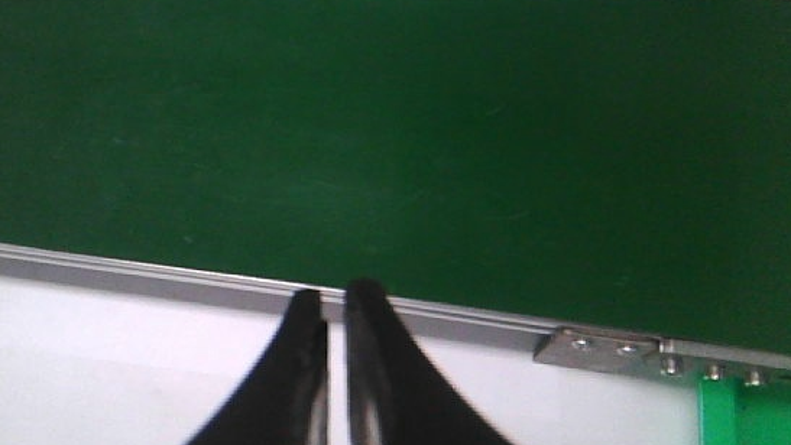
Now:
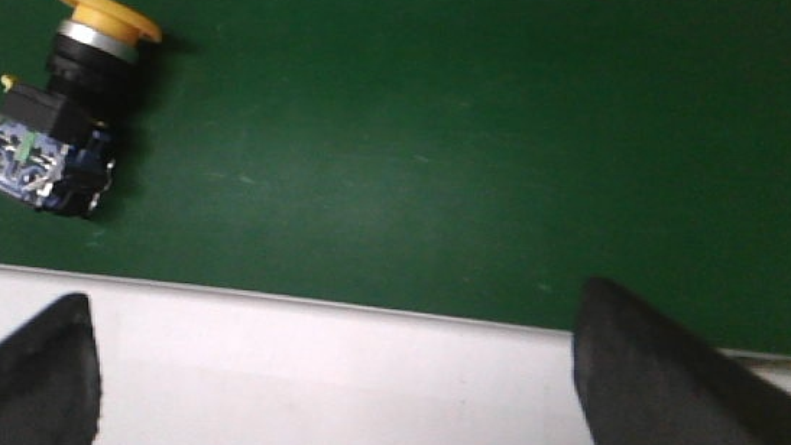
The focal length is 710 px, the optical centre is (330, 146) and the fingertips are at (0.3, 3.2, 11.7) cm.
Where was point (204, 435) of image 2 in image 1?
[71, 418]
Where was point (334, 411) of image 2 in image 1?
[199, 396]
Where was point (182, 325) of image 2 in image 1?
[61, 317]
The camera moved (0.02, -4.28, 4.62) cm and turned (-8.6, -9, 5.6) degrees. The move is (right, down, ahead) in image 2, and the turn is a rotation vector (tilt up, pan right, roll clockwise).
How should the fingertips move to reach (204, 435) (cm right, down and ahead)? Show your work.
Match in image 1: (71, 418)
Lens distortion: small
Corrected for the turn = (71, 418) rotated by (8.6, 9, -5.6) degrees = (220, 310)
Disparity in y = 310 − 435 = -125 px
Pixels from centre = 310 − 146 = 164 px
Depth = (focal length × move down − pixels from centre × move ahead) / disparity = (710 × (-4.28) − 164 × 4.62) / (-125) = (-3038.8 − 757.68) / (-125) = -3796.48 / (-125) = 30.4 cm
Right of the camera = (x − centre x) × depth / focal length = (204 − 330) × 30.4 / 710 = -5.4 cm
Down from the camera = (y − centre y) × depth / focal length = (435 − 146) × 30.4 / 710 = 12.4 cm
Offset = (right, down, depth) − fingertips = (-5.4, 12.4, 30.4) − (0.3, 3.2, 11.7) = (-5.7, 9.2, 18.7) cm
Would closing now pinch that exact spot? no
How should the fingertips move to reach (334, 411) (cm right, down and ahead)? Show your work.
Match in image 1: (199, 396)
Lens distortion: small
Corrected for the turn = (199, 396) rotated by (8.6, 9, -5.6) degrees = (333, 284)
Disparity in y = 284 − 411 = -127 px
Pixels from centre = 284 − 146 = 138 px
Depth = (focal length × move down − pixels from centre × move ahead) / disparity = (710 × (-4.28) − 138 × 4.62) / (-127) = (-3038.8 − 637.56) / (-127) = -3676.36 / (-127) = 28.9 cm
Right of the camera = (x − centre x) × depth / focal length = (334 − 330) × 28.9 / 710 = 0.2 cm
Down from the camera = (y − centre y) × depth / focal length = (411 − 146) × 28.9 / 710 = 10.8 cm
Offset = (right, down, depth) − fingertips = (0.2, 10.8, 28.9) − (0.3, 3.2, 11.7) = (-0.1, 7.6, 17.2) cm
Would closing now pinch that exact spot? no
